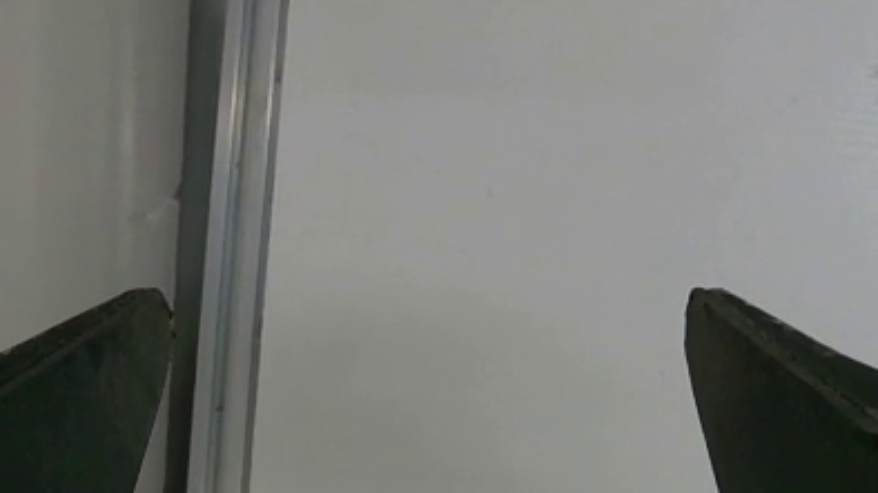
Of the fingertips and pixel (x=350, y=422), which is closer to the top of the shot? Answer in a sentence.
The fingertips are closer to the top edge than pixel (x=350, y=422).
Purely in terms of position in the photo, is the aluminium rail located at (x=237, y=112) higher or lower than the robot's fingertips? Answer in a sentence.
The aluminium rail located at (x=237, y=112) is higher in the photo.
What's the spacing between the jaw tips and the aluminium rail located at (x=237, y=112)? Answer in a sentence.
The aluminium rail located at (x=237, y=112) is 307 mm away.
